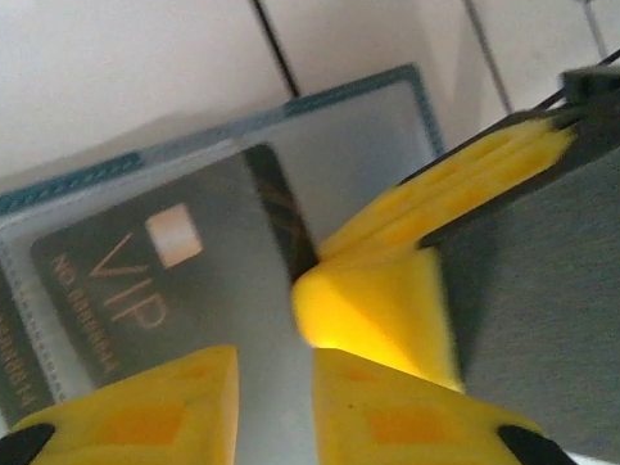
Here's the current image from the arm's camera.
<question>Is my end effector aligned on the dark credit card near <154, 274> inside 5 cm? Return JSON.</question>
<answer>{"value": true}</answer>
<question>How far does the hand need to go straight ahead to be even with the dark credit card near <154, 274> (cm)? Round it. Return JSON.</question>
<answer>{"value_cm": 2}</answer>
